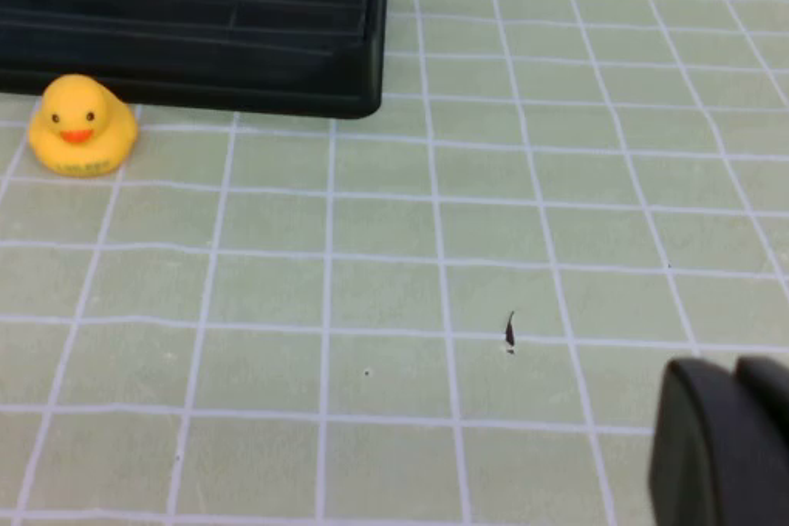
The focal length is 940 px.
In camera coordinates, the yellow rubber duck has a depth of 41.6 centimetres.
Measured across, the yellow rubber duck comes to 4.4 centimetres.
